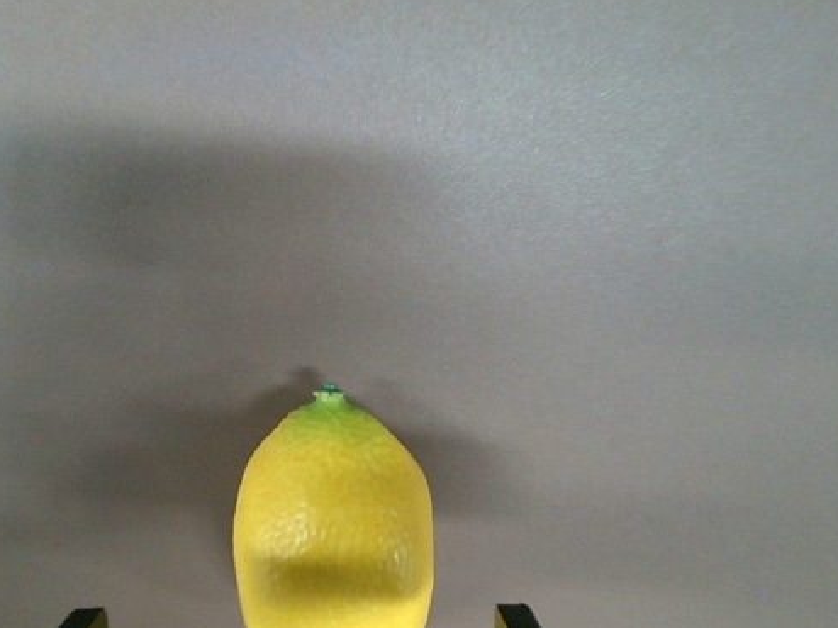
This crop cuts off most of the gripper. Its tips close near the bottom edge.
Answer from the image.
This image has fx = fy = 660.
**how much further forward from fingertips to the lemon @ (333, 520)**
7 millimetres

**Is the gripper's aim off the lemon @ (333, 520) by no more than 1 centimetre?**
no

